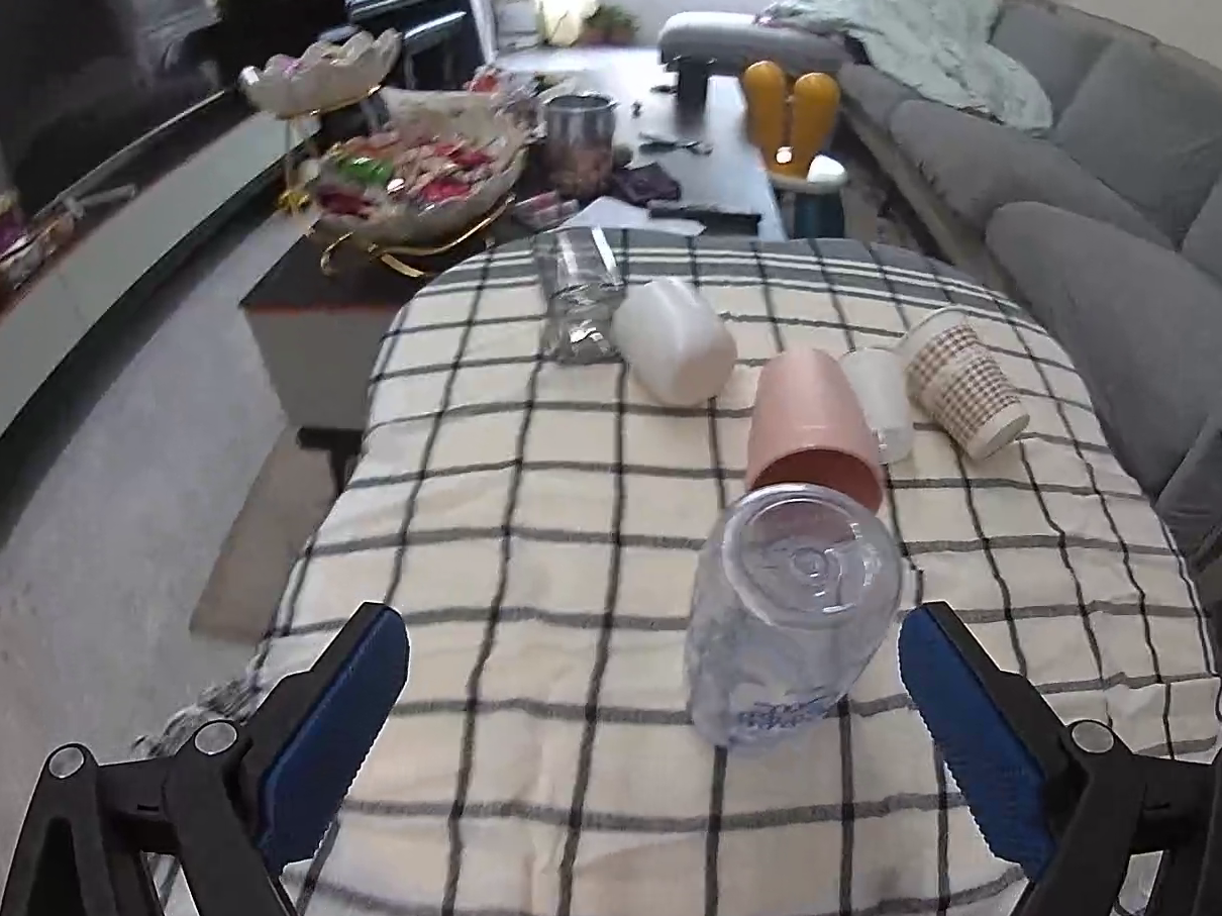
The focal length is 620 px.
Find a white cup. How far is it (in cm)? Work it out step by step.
Location: (669, 330)
Edge pixels: (634, 289), (714, 395)
Apparent size = √((714 − 634)² + (395 − 289)²) = 133 px
True size ≈ 8.6 cm
Depth = focal length × true size / apparent size = 620 × 8.6 / 133 = 40.1 cm
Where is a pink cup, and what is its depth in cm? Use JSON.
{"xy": [809, 426], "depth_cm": 30.5}
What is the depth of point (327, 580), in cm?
30.0
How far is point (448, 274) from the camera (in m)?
0.517
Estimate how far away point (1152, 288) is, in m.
0.786
